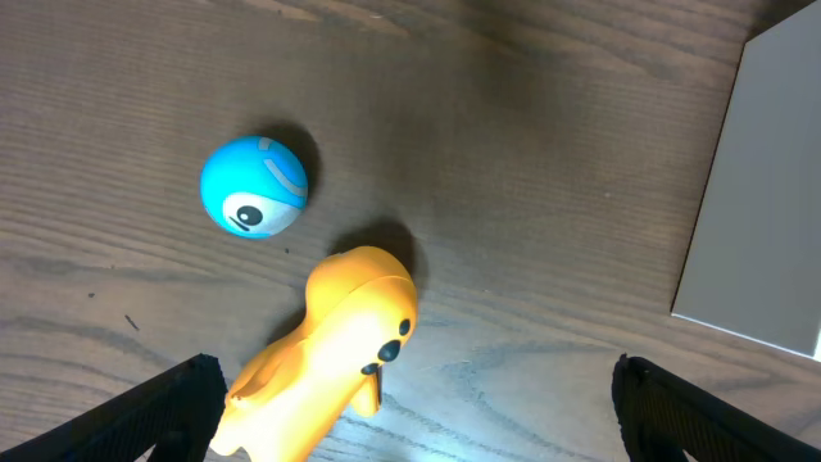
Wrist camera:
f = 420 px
> the blue ball toy at (252, 179) how wide
Roughly is fine.
about 0.05 metres
> Estimate depth: the yellow duck-like toy at (312, 374). Roughly is fine.
about 0.21 metres
> Can you tell how far the blue ball toy at (252, 179) is from the camera? Roughly is fine.
about 0.22 metres
